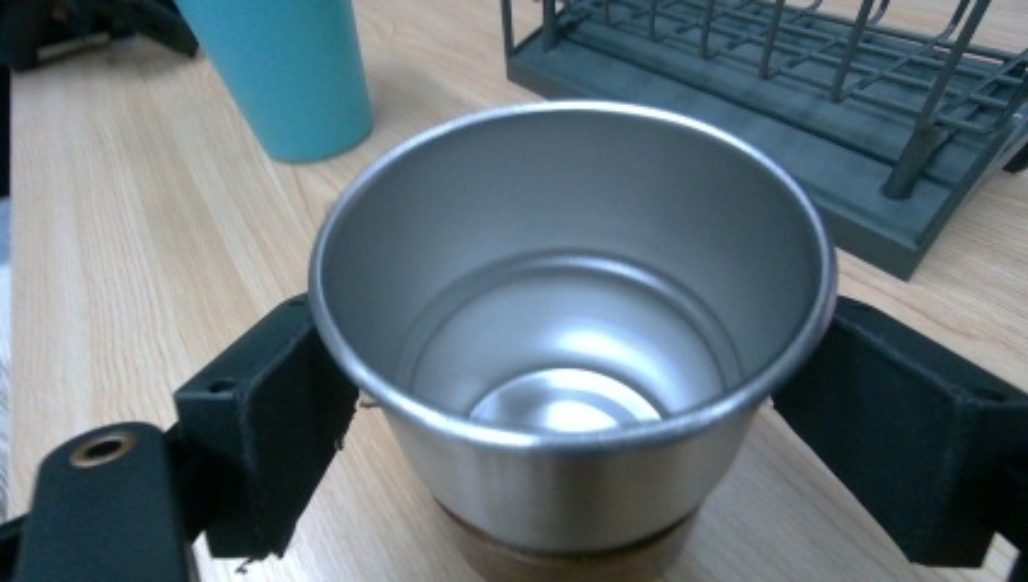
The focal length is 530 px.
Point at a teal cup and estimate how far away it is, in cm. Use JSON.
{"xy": [280, 44], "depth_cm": 22.1}
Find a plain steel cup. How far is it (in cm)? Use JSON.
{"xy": [573, 265], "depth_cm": 12.8}
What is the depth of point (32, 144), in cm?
30.7
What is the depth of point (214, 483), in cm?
6.3
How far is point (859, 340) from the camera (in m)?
0.073
